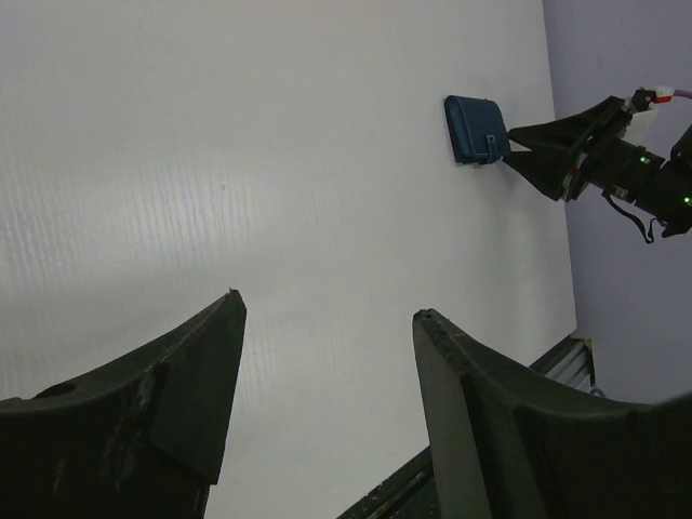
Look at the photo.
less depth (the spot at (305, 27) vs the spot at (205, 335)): the spot at (205, 335)
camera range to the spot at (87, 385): 81mm
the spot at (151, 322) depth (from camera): 235mm
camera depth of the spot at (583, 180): 483mm
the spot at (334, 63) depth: 351mm
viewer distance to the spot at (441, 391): 110mm
